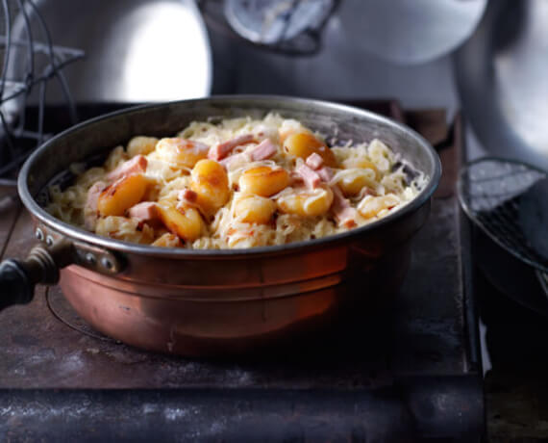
**Identify the one closer to the camera: the food in pan or the copper pan body.**
the copper pan body

**Please estimate the real-world length of the food in pan, taking its longest visible dimension. A rough figure will do. Write numbers in words.**
nine inches

**From end to end, how long is the pan's silver rim? A rough figure will do. Write numbers in words.**
nine inches

**Tell me how far it is between the copper pan body located at [227, 278] and the food in pan located at [235, 186]. A rough figure will do. Write numbers in words.**
four inches

